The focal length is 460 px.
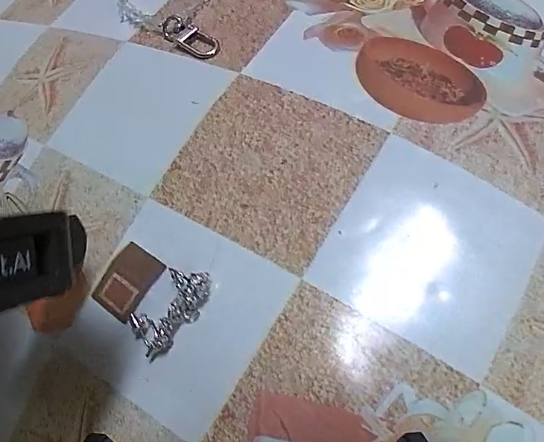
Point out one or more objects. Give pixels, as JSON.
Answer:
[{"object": "small silver chain", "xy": [172, 309]}]

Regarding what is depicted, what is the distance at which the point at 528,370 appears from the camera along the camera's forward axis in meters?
0.124

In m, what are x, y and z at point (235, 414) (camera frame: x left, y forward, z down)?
(0.011, 0.133, 0.060)

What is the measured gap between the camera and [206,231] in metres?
0.159

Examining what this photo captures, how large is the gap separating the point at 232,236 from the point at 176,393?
0.056 m

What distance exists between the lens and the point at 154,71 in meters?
0.195

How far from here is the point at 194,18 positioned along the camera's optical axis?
20.6 centimetres

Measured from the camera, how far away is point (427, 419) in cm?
12.4

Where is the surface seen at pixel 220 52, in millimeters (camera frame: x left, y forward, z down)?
(21, 193, -75)

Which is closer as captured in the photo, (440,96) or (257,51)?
(440,96)

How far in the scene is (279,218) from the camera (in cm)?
15.7

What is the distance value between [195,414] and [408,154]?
0.379 feet

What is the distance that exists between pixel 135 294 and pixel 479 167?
5.15 inches

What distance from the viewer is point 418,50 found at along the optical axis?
0.178 metres

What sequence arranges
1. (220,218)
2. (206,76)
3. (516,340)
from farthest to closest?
(206,76), (220,218), (516,340)

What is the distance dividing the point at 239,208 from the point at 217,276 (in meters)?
0.026

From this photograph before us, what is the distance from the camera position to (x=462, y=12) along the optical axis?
0.186 meters

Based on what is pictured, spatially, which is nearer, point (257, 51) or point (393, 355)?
point (393, 355)
